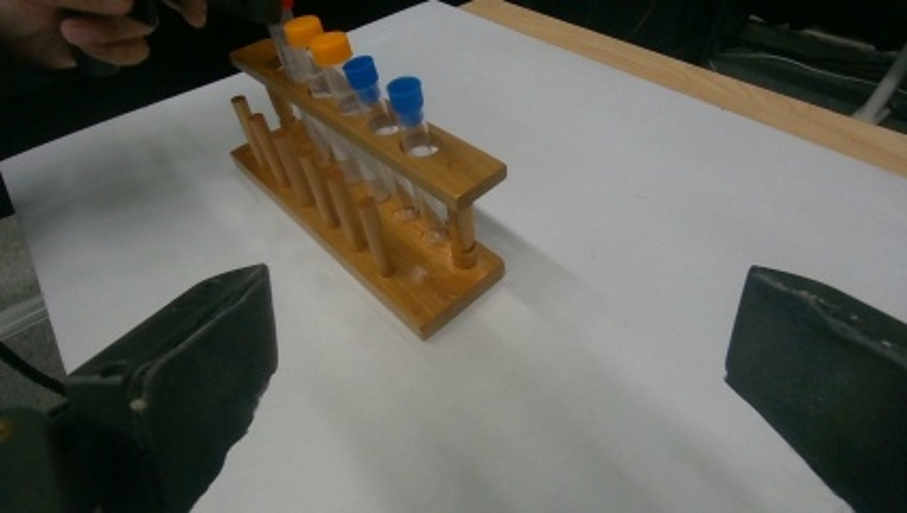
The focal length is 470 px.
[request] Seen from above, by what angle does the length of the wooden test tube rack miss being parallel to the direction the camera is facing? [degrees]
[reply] 40°
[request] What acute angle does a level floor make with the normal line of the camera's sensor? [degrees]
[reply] 48°
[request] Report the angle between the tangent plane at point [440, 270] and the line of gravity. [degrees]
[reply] 89°
